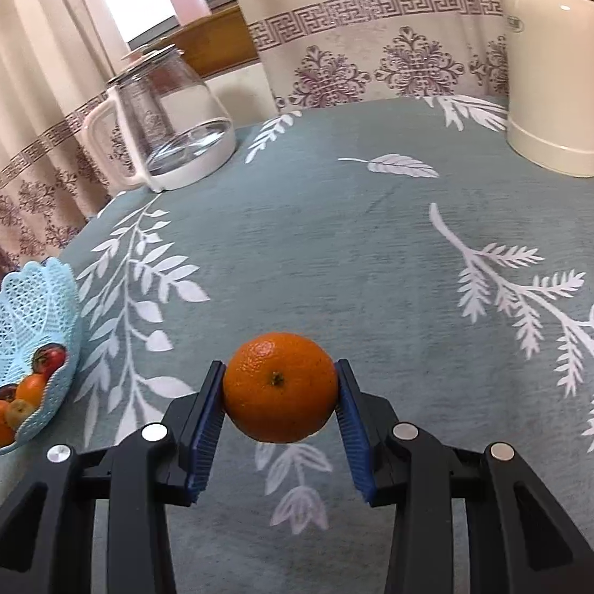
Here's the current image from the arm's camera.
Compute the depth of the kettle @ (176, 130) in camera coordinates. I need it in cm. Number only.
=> 41.6
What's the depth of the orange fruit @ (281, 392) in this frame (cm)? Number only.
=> 9.7
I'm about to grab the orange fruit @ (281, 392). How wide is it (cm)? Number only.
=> 3.7
